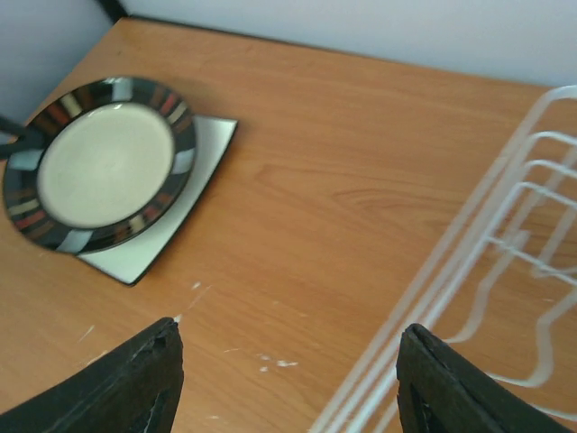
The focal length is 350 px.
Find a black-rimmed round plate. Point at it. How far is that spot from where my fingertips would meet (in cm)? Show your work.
Where the fingertips would meet: at (293, 335), depth ≈ 9.6 cm
Black-rimmed round plate: at (111, 167), depth ≈ 41.1 cm
Ahead = object depth - fingertip depth = 41.1 - 9.6 = 31.5 cm
Right of the fingertips ≈ -20.9 cm
Down from the fingertips ≈ -8.8 cm
Total distance = sqrt(ahead^2 + right^2 + down^2) = sqrt(31.5^2 + (-20.9)^2 + (-8.8)^2) = 38.8 cm
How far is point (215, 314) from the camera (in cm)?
33.5
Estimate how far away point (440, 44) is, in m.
0.400
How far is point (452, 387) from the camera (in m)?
0.067
